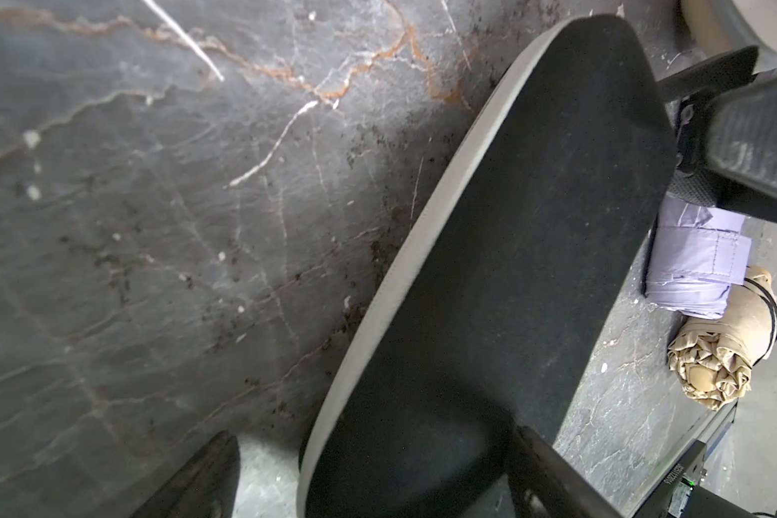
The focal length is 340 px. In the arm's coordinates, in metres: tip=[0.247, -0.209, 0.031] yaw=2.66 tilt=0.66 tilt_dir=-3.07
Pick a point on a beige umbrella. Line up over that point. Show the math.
Beige umbrella: pixel (717, 348)
Spot straight below the gripper: (371, 452)
Gap right in the picture ~ 0.340 m
Gap up in the picture ~ -0.044 m (as if seen from straight overhead; perspective puts the point's pixel above the landing spot)
Picture right, in the arm's axes = (cos(yaw), sin(yaw)) = (cos(2.66), sin(2.66)) = (-0.886, 0.463)
Picture up, in the arm's axes = (-sin(yaw), cos(yaw)) = (-0.463, -0.886)
Move = gap right * picture right + gap up * picture up = 0.340 * (-0.886, 0.463) + (-0.044) * (-0.463, -0.886) = (-0.281, 0.196) m
Target = tip + move = (0.247, -0.209) + (-0.281, 0.196) = (-0.034, -0.013) m
Length of the move = sqrt((-0.281)**2 + 0.196**2) = 0.343 m
Lined up to begin with (within 0.02 m)? 0.343 >= 0.02, so no
